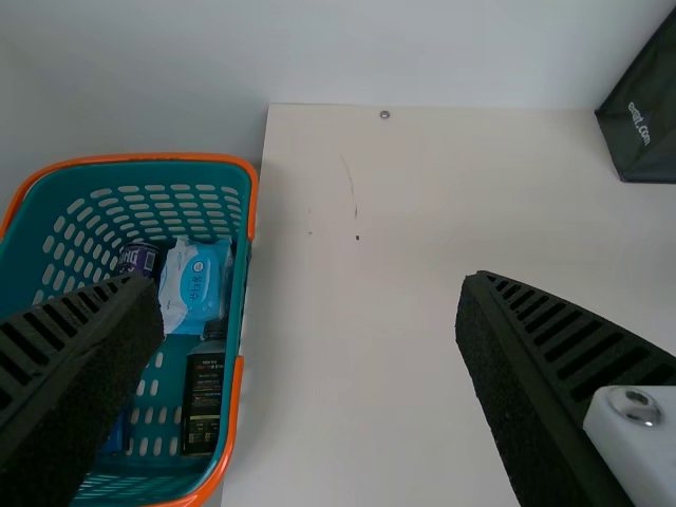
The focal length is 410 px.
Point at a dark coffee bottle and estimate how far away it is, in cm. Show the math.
Pixel: (204, 399)
Opposite edges: (198, 453), (209, 321)
Apparent span = sqrt((209 - 198)^2 + (453 - 321)^2) = 132 px
Actual span ≈ 16.4 cm
Depth = focal length * actual span / apparent span = 410 * 16.4 / 132 = 50.9 cm
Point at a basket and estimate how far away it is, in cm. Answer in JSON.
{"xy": [238, 300], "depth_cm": 39.8}
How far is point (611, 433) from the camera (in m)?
0.060
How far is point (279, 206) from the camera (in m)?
0.525
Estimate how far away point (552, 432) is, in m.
0.066
